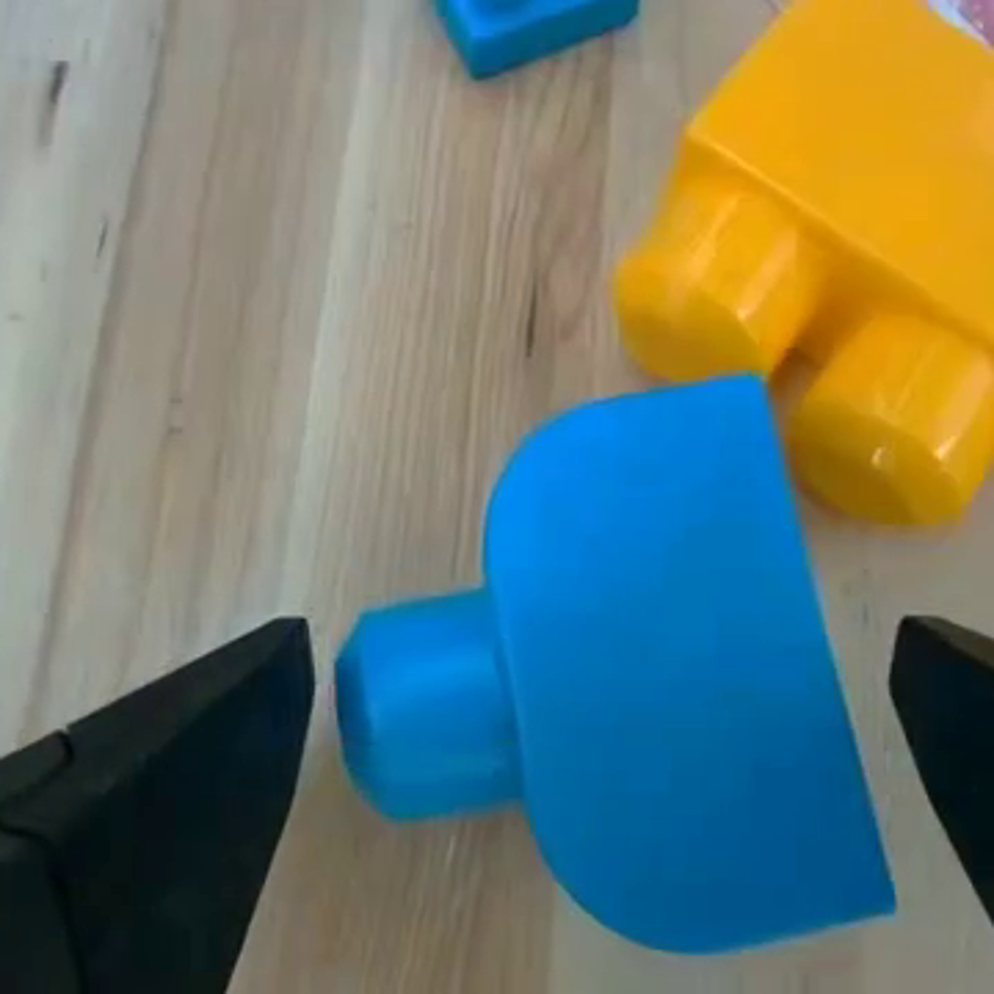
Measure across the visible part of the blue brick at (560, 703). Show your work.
Physical size ≈ 5.7 cm
Edge pixels: (345, 758), (826, 636)
Apparent size = sqrt((826 - 345)^2 + (758 - 636)^2) = 496 px
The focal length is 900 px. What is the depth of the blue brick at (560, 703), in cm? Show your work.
Distance from the camera = focal length * physical size / apparent size = 900 * 5.7 / 496 = 10.3 cm
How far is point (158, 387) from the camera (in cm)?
13.8
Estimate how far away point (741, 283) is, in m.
0.12
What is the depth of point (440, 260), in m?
0.15
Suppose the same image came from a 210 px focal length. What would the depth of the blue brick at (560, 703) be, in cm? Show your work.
Distance from the camera = focal length * physical size / apparent size = 210 * 5.7 / 496 = 2.4 cm
